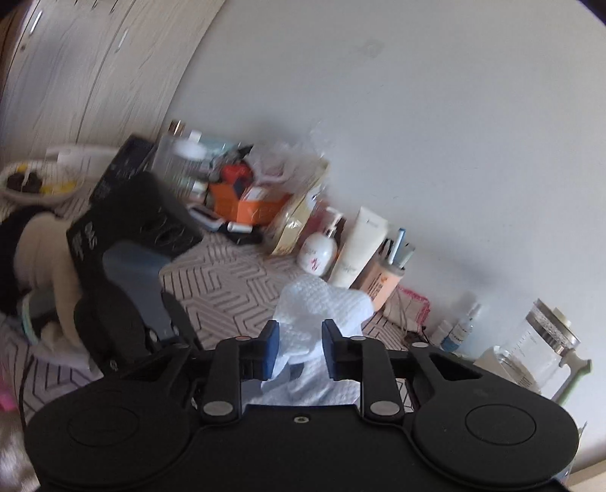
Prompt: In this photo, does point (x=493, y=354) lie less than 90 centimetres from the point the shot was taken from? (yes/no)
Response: yes

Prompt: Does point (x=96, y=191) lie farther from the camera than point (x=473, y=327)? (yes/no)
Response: no

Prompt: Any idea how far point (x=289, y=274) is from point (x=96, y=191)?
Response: roughly 43.0 centimetres

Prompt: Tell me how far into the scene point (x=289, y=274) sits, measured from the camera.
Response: roughly 56.7 centimetres

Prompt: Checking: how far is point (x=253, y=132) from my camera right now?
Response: roughly 80.3 centimetres

